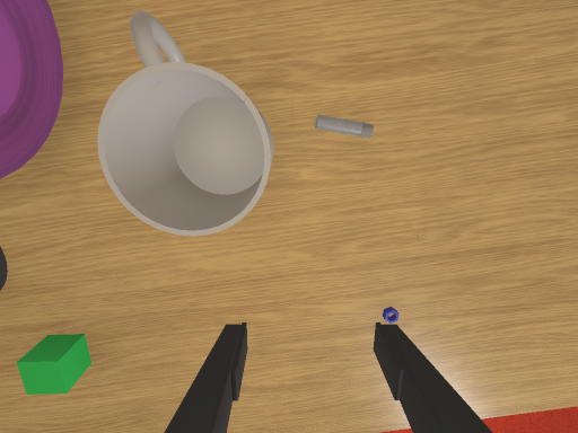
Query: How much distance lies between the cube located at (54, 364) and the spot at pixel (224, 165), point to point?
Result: 0.220 m
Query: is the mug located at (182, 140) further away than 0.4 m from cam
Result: No
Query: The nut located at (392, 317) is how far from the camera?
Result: 0.277 m
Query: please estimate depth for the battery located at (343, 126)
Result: 0.219 m
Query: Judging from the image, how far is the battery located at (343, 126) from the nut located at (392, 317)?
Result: 0.186 m
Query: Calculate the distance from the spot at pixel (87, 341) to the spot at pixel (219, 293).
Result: 0.138 m
